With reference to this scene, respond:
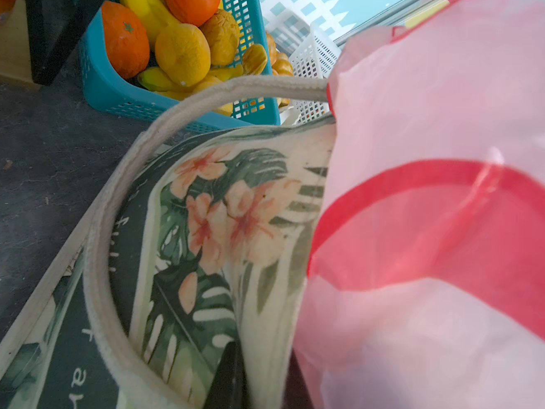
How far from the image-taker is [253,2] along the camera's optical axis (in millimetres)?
427

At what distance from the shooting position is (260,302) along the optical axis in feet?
0.257

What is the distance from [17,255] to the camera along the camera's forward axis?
0.224 metres

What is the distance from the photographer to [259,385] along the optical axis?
0.073 m

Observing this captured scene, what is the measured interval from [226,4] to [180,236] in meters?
0.455

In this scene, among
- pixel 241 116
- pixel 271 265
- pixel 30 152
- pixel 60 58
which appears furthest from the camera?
pixel 241 116

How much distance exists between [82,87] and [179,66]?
10.7cm

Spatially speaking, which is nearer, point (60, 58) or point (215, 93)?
point (215, 93)

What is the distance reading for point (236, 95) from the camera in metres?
0.151

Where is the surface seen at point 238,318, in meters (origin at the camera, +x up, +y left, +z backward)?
(-0.032, 0.011, -0.085)

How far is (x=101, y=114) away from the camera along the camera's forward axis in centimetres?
30.3

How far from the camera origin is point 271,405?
70mm

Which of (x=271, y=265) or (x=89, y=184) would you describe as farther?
(x=89, y=184)

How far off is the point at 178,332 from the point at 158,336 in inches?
0.41

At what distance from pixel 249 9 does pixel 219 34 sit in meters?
0.095

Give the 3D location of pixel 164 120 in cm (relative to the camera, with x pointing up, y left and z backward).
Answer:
(4.5, 6.2, -15.6)

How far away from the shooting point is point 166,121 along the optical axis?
156 millimetres

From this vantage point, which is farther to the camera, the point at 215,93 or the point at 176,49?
the point at 176,49

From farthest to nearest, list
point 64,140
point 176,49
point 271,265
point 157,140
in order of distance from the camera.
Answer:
point 176,49, point 64,140, point 157,140, point 271,265

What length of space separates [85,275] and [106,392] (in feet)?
0.157

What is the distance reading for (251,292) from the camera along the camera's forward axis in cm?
8.1

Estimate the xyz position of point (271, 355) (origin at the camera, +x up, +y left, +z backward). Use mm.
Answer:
(-37, 0, -74)

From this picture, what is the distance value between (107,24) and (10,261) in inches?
8.86
